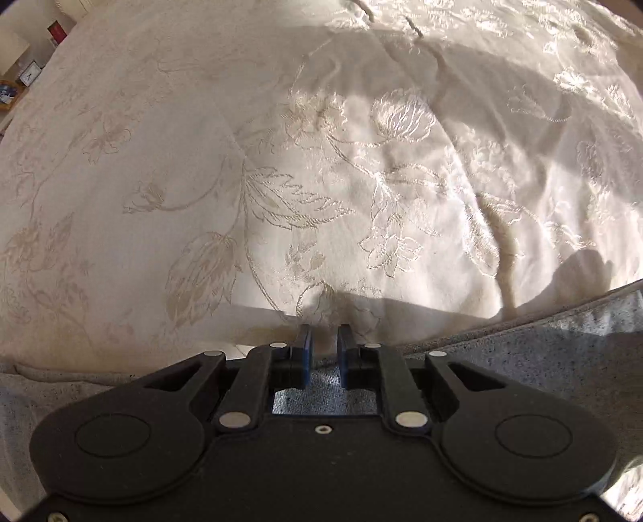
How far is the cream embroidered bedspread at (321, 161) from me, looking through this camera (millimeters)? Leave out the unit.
203

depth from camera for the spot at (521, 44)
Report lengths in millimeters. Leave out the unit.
242

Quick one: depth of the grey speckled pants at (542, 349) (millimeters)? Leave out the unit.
149

